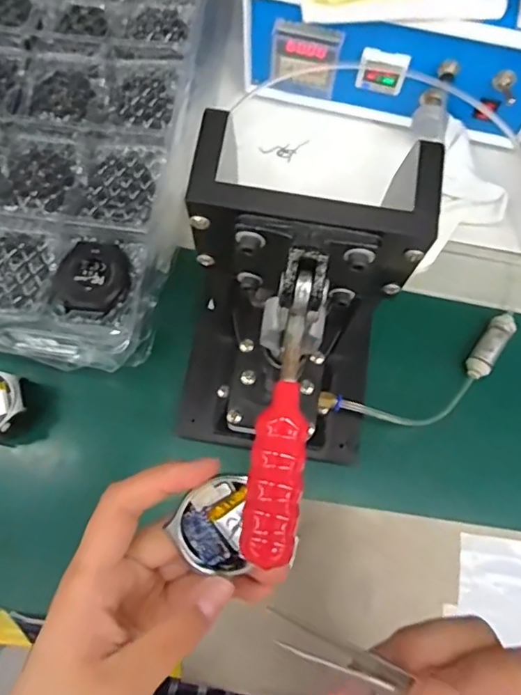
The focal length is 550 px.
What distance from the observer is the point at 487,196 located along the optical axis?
0.423 m

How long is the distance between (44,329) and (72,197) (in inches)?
3.73

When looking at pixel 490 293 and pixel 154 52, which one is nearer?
pixel 154 52

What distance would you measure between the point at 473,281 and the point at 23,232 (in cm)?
33.8

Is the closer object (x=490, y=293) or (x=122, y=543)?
(x=122, y=543)

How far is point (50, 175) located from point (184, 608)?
11.51 inches

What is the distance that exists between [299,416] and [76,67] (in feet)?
1.120

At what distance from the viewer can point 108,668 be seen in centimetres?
22.1

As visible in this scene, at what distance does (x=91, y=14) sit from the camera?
0.414 meters

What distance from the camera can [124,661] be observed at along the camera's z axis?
223 mm

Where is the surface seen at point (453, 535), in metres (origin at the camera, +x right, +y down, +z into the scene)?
(0.137, 0.133, 0.388)

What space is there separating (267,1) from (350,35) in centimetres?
6.3

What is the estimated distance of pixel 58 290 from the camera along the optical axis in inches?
13.62

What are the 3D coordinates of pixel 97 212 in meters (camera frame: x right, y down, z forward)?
(-0.110, -0.091, 0.368)

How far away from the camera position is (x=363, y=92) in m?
0.427

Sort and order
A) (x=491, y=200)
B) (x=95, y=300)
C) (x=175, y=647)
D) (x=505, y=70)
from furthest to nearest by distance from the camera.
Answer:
1. (x=491, y=200)
2. (x=505, y=70)
3. (x=95, y=300)
4. (x=175, y=647)

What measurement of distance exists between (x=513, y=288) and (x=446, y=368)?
0.084 meters

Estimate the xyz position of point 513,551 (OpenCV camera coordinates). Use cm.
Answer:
(17.7, 14.2, 38.2)

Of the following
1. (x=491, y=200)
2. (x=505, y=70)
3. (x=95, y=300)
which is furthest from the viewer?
(x=491, y=200)

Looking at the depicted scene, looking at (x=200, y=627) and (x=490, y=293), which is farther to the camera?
(x=490, y=293)

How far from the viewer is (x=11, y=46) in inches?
15.91

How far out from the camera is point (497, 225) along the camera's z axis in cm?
43.3

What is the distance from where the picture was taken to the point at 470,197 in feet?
1.395
